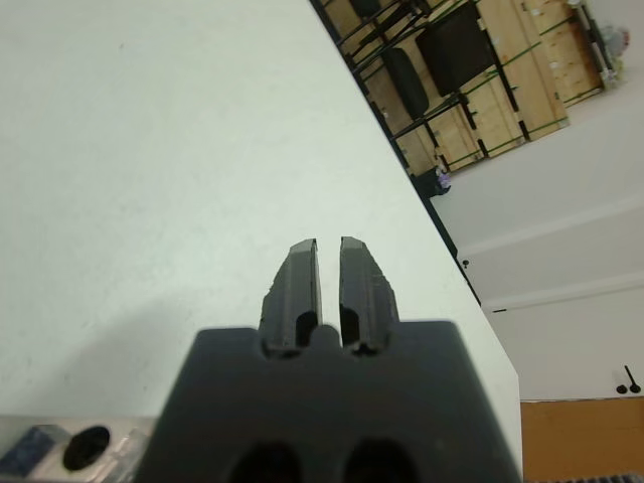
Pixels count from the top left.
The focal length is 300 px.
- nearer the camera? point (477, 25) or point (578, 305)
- point (477, 25)
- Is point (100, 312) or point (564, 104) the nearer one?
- point (100, 312)
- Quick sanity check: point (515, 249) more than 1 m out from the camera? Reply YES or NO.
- YES
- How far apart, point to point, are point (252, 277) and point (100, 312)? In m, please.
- approx. 0.08 m
